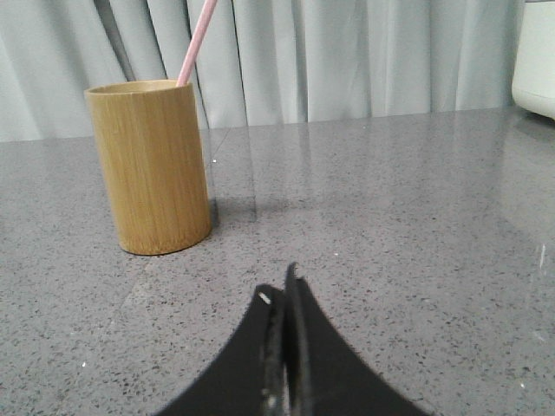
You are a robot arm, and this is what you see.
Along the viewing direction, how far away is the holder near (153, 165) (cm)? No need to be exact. 32 centimetres
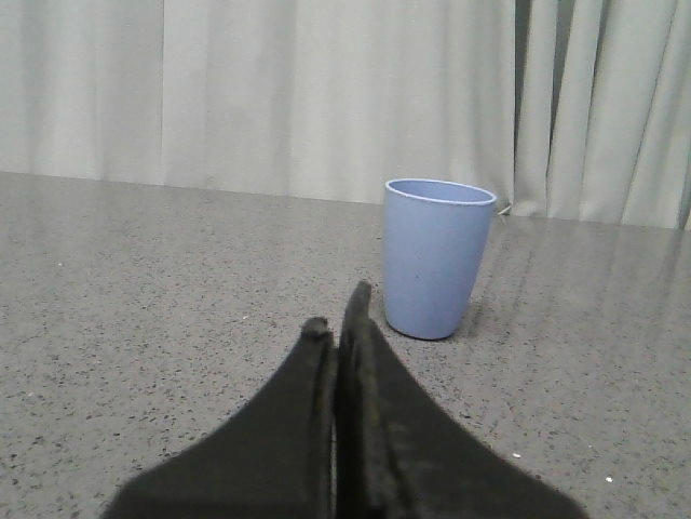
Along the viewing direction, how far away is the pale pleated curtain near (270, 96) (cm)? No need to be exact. 75 centimetres
